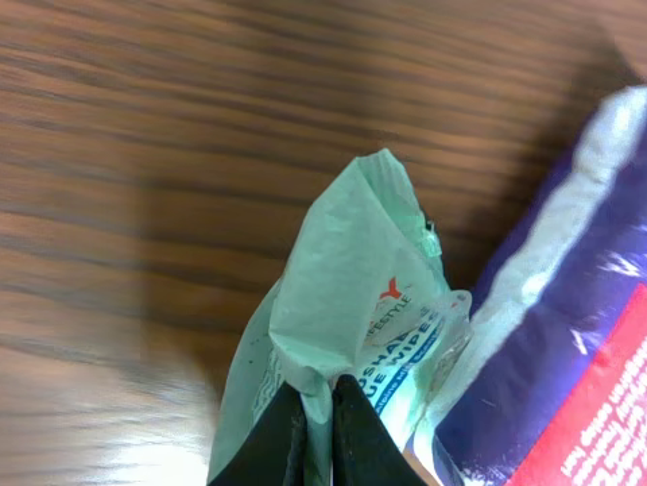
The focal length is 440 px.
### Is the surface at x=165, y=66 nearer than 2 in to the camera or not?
No.

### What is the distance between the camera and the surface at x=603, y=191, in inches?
I'd estimate 4.6 in.

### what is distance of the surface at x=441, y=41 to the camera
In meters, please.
Roughly 0.149 m from the viewpoint.

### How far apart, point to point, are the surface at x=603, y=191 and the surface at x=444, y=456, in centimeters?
Around 8.1 cm.

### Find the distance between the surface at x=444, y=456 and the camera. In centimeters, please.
Approximately 9.8 cm.

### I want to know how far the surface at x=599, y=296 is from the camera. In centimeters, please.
10.3 cm or so.

